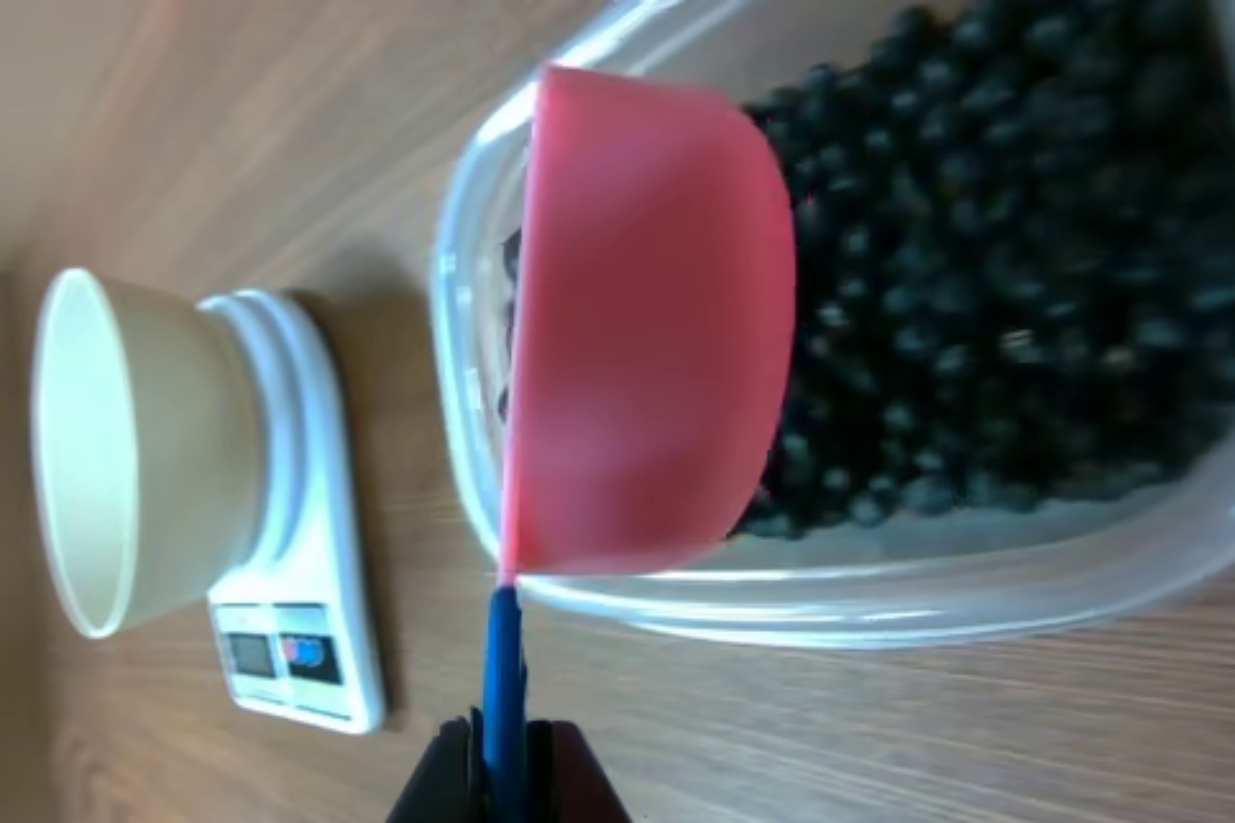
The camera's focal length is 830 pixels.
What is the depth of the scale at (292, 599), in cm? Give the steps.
Actual size: about 20.9 cm
Edges: (244, 293), (306, 721)
Size in pixels = sqrt((306 - 244)^2 + (721 - 293)^2) = 432 px
Depth = focal length * actual size / size in pixels = 830 * 20.9 / 432 = 40.2 cm
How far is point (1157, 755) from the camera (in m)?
0.16
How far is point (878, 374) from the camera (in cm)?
16.1
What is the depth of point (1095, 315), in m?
0.13
